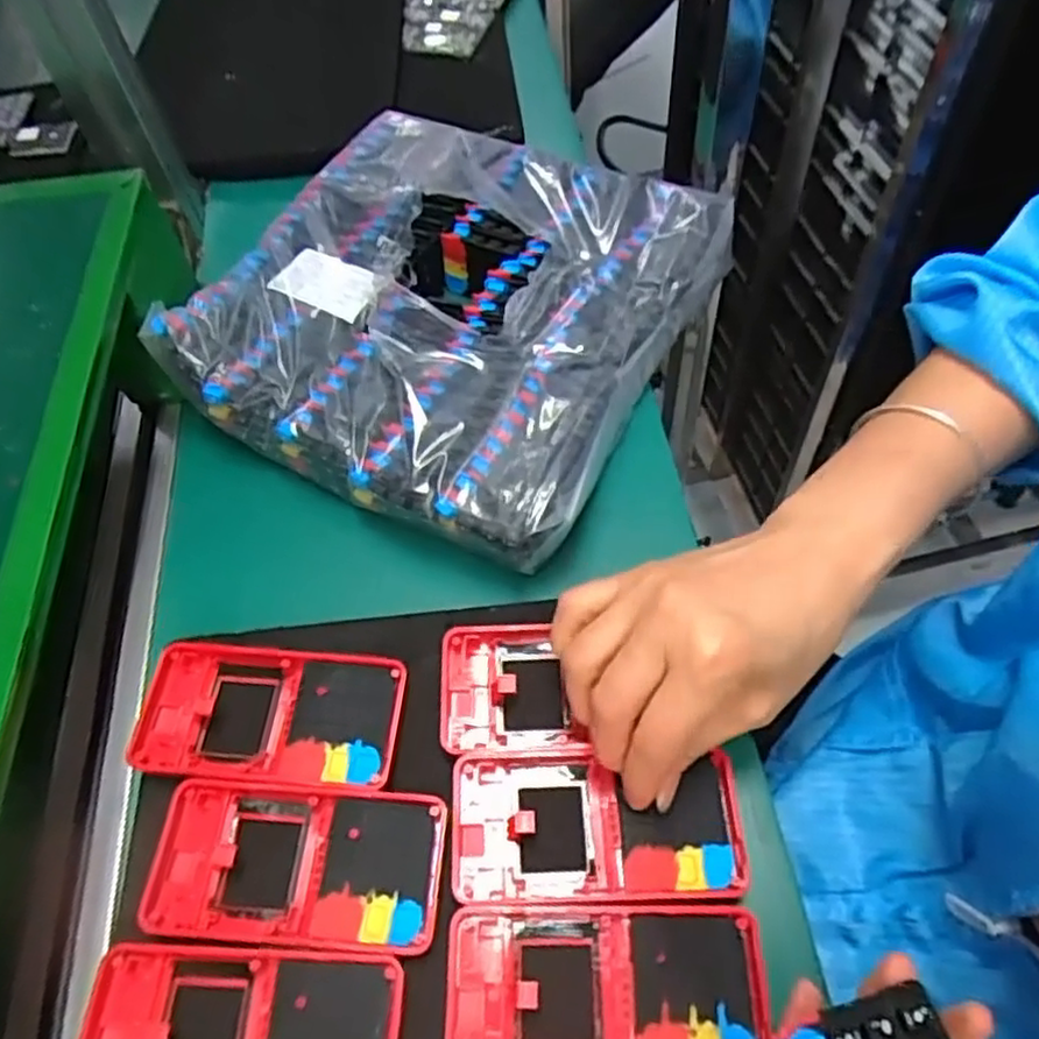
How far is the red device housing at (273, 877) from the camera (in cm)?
33.6
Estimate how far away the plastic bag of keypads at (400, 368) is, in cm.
48.3
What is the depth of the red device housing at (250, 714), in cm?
36.9
